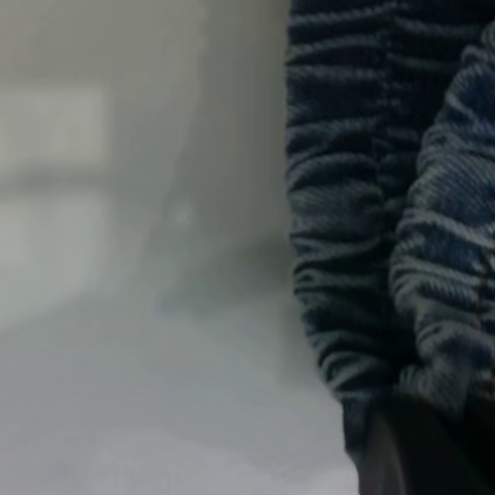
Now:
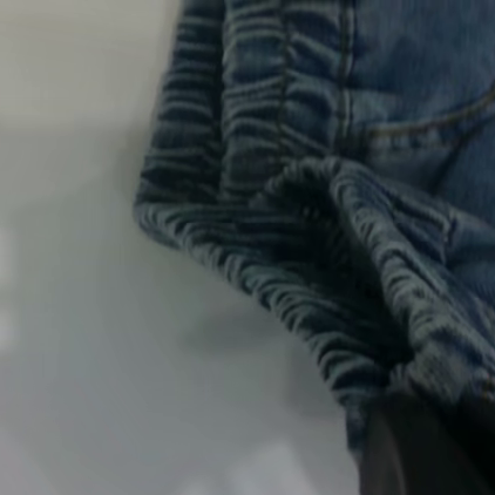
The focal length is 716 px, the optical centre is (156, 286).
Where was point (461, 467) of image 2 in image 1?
on the gripper
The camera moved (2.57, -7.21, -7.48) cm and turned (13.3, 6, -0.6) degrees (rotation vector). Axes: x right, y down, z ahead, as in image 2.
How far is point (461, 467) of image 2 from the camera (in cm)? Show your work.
Match in image 1: it moves with the camera, so can't triangulate
Depth by eye ≈ 10.8 cm
